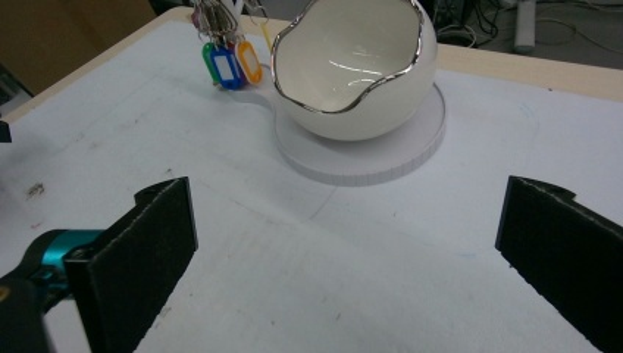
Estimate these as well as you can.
Input: Tell me the distance between the camera and the white egg-shaped bowl near <353, 72>.
[A] 61.7 centimetres
[B] 31.1 centimetres
Output: B
Input: Tell me the distance between the camera and the surface at <401, 63>.
[A] 19.2 centimetres
[B] 28.3 centimetres
Output: B
Input: Tell me the distance between the camera and the surface at <259, 205>.
[A] 42.8 centimetres
[B] 27.8 centimetres
Output: B
